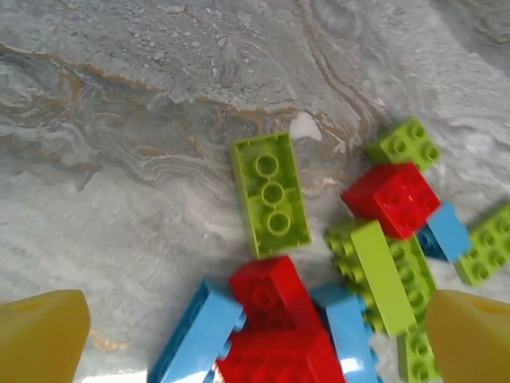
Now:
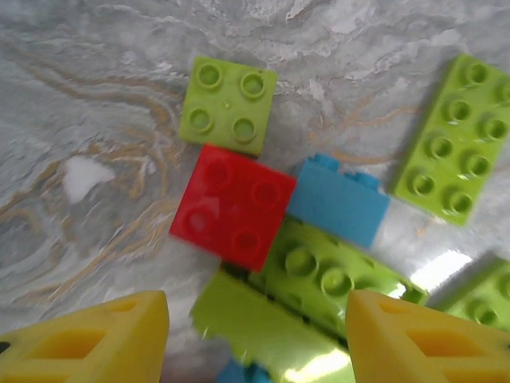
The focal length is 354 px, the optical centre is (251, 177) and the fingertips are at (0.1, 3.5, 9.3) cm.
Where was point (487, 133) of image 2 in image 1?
out of view
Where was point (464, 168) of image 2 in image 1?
[493, 257]
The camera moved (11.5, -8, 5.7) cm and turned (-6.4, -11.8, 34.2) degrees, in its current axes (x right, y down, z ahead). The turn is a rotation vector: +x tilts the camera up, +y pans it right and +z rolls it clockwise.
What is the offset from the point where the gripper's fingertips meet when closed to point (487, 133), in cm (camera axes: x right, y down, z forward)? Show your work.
In image 1: out of view, so can't triangulate
Estimated depth ≈ 13.6 cm
Right of the camera = (x − centre x) × depth / focal length = (487 − 251) × 13.6 / 354 = 9.1 cm
Down from the camera = (y − centre y) × depth / focal length = (133 − 177) × 13.6 / 354 = -1.7 cm
Offset = (right, down, depth) − fingertips = (9.1, -1.7, 13.6) − (0.1, 3.5, 9.3) = (9.0, -5.2, 4.3) cm
Would closing now pinch that exact spot? no
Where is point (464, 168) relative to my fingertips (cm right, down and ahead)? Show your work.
In image 1: (493, 257)
Lens distortion: small
Corrected for the turn = (493, 257) rotated by (6.4, 11.8, -34.2) degrees = (609, 27)
Shift in x = 609 − 464 = 145 px
Pixels from centre = 609 − 251 = 358 px
Depth = (focal length × move right − pixels from centre × move ahead) / shift = (354 × 11.5 − 358 × 5.7) / 145 = (4071 − 2040.6) / 145 = 2030.4 / 145 = 14.0 cm
Right of the camera = (x − centre x) × depth / focal length = (464 − 251) × 14.0 / 354 = 8.4 cm
Down from the camera = (y − centre y) × depth / focal length = (168 − 177) × 14.0 / 354 = -0.4 cm
Offset = (right, down, depth) − fingertips = (8.4, -0.4, 14.0) − (0.1, 3.5, 9.3) = (8.3, -3.9, 4.7) cm
Would closing now pinch that exact spot? no
